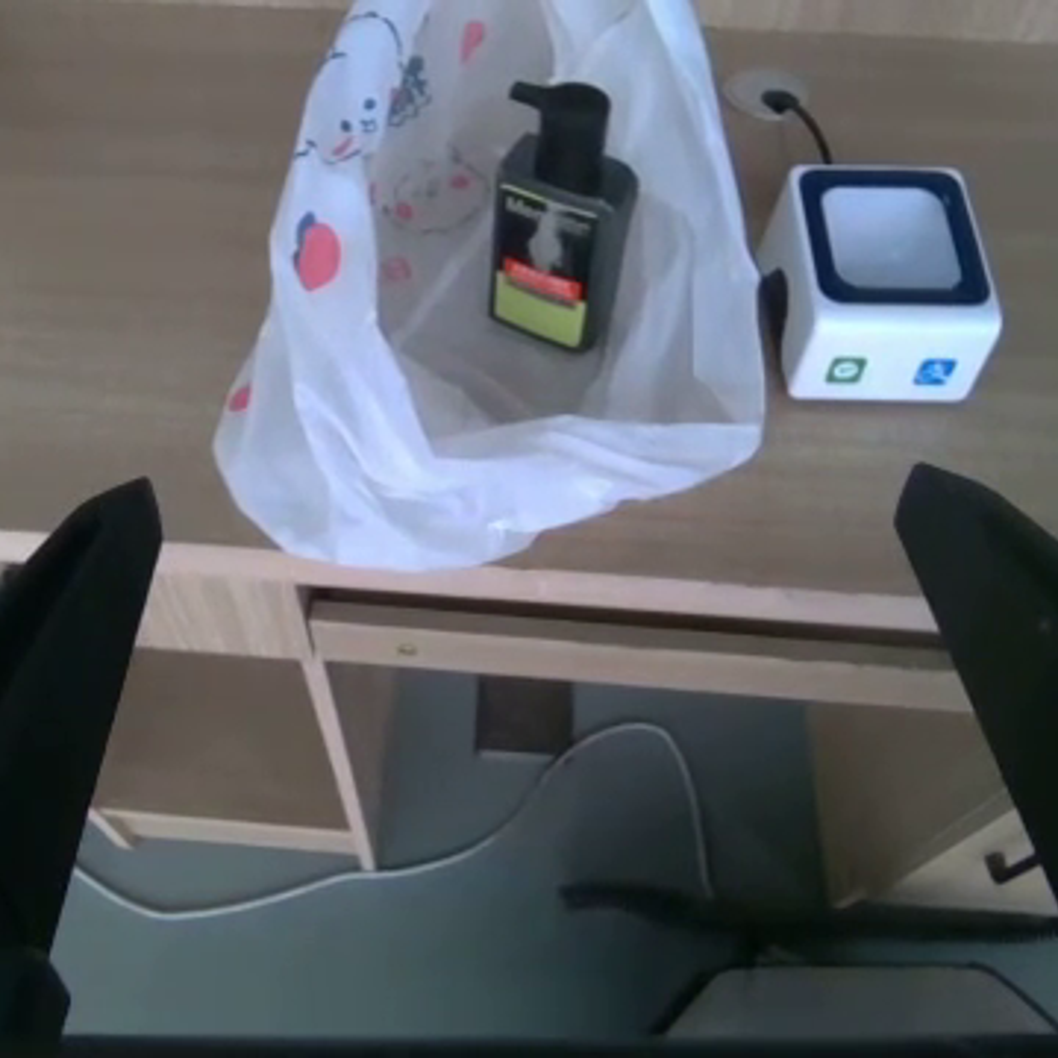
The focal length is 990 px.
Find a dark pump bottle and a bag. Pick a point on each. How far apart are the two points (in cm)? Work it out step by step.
Dark pump bottle: pixel (568, 189), depth ≈ 45.4 cm
Bag: pixel (430, 439), depth ≈ 36.3 cm
Offset in the image plane ≈ 14.2 cm
Depth offset = 45.4 - 36.3 = 9.1 cm
Total distance = √(offset in the image plane² + depth offset²) = √(14.2² + 9.1²) = 16.9 cm
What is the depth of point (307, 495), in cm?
41.4
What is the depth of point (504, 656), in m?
0.573
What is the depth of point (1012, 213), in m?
0.602
